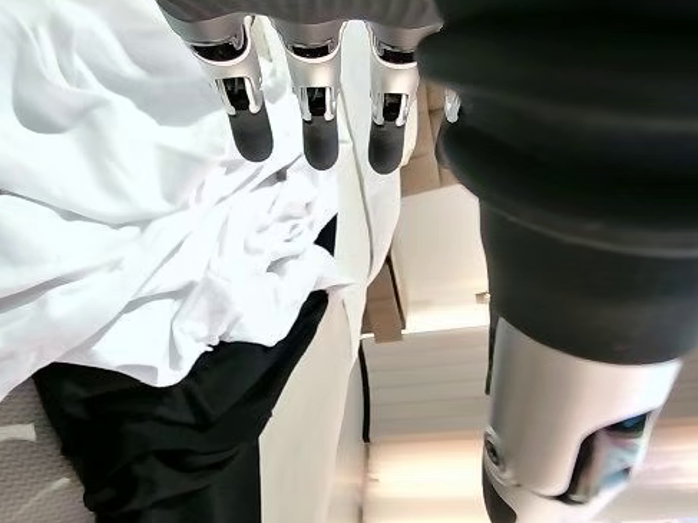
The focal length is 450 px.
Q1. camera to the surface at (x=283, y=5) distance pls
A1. Approximately 8.1 cm.

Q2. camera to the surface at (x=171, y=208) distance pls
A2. Approximately 22.5 cm.

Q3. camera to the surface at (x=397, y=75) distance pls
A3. Approximately 13.4 cm.

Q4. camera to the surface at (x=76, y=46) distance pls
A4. Approximately 20.1 cm.

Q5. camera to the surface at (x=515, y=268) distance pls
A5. Approximately 6.1 cm.

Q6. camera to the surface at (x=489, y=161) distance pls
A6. Approximately 5.7 cm.

